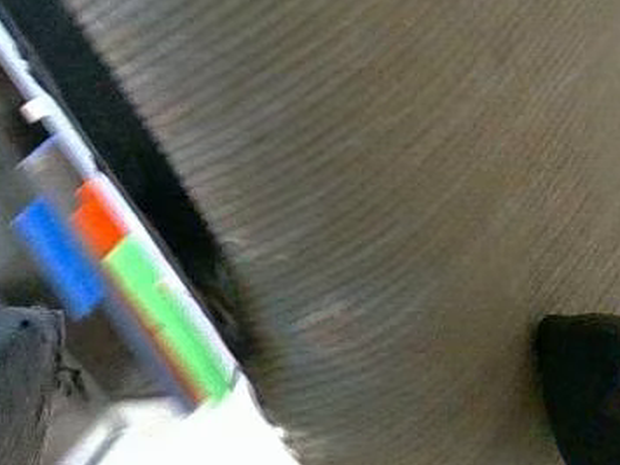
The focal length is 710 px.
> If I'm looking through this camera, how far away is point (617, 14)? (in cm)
About 10.9 cm
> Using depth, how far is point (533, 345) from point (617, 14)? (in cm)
About 5.1 cm
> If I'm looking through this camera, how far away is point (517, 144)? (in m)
About 0.093 m
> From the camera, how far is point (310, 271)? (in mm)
About 81 mm
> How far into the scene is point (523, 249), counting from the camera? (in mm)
About 96 mm
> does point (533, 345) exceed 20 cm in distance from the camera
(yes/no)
No
